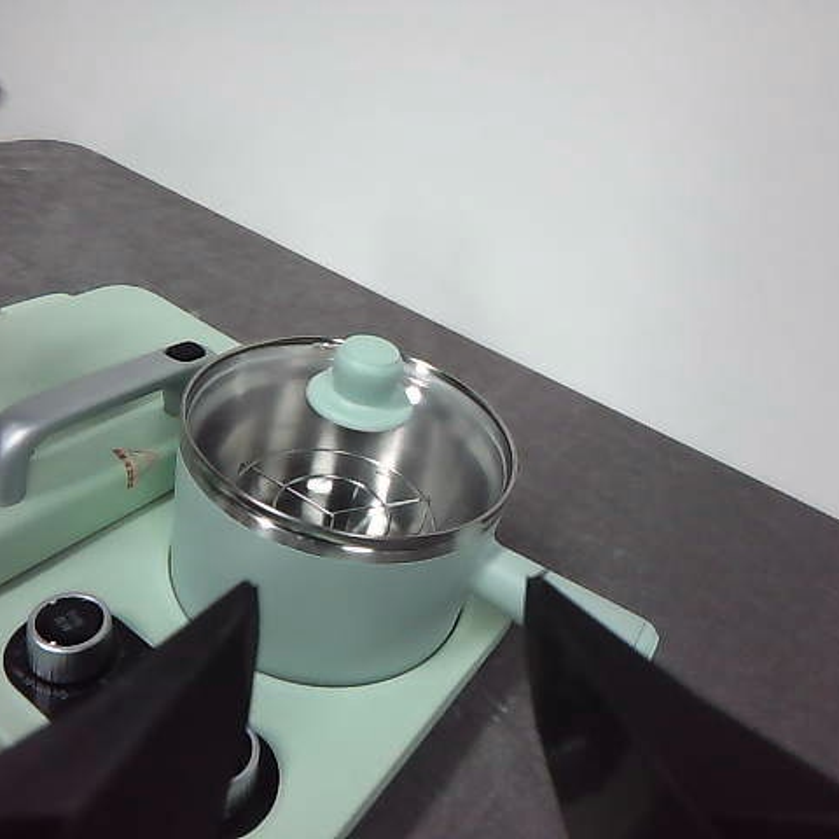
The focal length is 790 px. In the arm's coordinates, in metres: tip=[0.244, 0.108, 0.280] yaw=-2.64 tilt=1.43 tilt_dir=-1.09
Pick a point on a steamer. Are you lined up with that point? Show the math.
Steamer: pixel (325, 603)
Where the gripper would land if it went straight down: below the picture
Gap right in the picture ≈ 0.000 m
Gap up in the picture ≈ 0.156 m
Picture right, in the arm's axes = (cos(yaw), sin(yaw)) = (cos(-2.64), sin(-2.64)) = (-0.877, -0.481)
Picture up, in the arm's axes = (-sin(yaw), cos(yaw)) = (0.481, -0.877)
Move = gap right × picture right + gap up × picture up = 0.000 × (-0.877, -0.481) + 0.156 × (0.481, -0.877) = (0.075, -0.137) m
Target = tip + move = (0.244, 0.108) + (0.075, -0.137) = (0.319, -0.029) m
Distance to move = √(0.075² + (-0.137)²) = 0.156 m
Lined up (within 0.02 m)? 0.156 ≥ 0.02, so no
